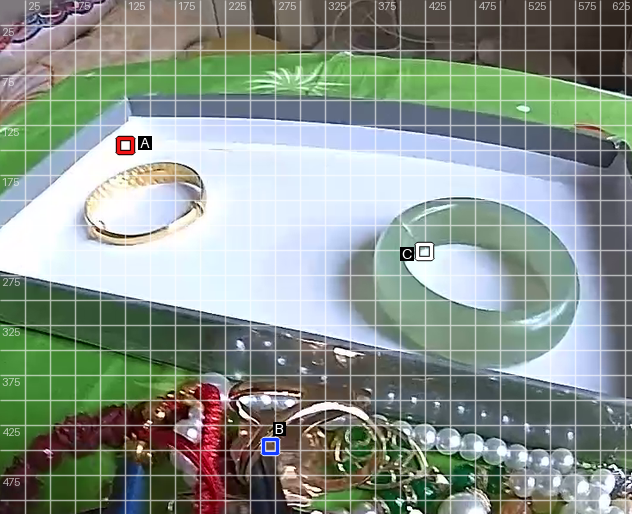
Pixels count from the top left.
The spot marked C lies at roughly 21.2 cm from the camera.
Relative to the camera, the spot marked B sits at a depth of 13.8 cm.
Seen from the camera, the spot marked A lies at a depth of 30.4 cm.
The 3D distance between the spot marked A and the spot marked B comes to 22.9 cm.
